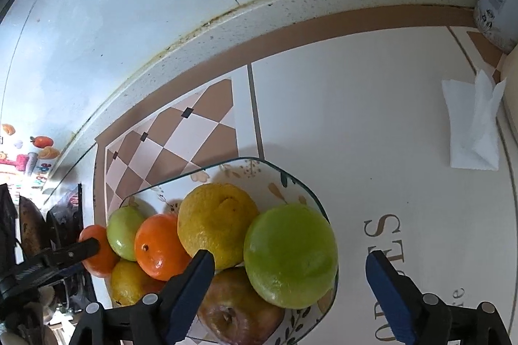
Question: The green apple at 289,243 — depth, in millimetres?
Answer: 111 millimetres.

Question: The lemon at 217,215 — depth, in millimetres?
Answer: 134 millimetres.

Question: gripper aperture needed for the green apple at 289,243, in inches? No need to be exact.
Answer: 2 inches.

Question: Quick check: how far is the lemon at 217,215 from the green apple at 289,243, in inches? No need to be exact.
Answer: 2 inches.

